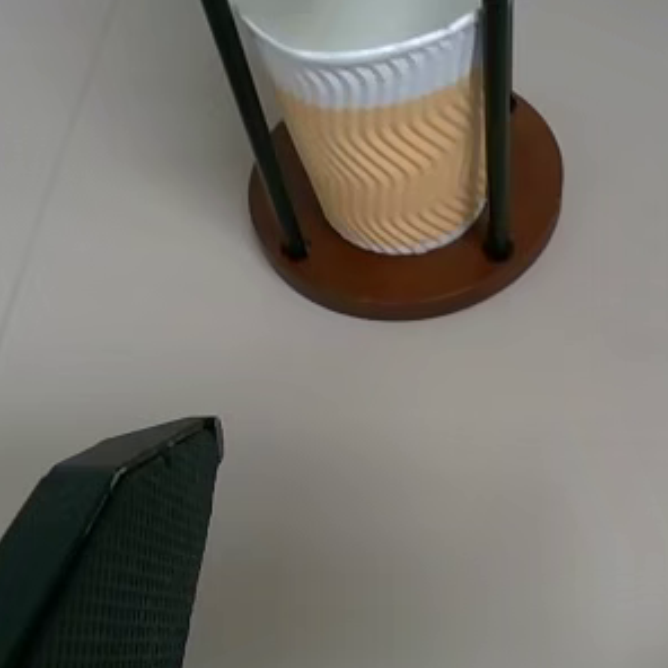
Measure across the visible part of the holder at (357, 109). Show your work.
True size ~ 7.1 cm
Endpoints: (248, 135), (511, 73)
Size in pixels = sqrt((511 - 248)**2 + (135 - 73)**2) = 270 px
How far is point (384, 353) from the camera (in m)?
0.272
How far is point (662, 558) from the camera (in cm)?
23.4
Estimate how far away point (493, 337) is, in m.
0.273
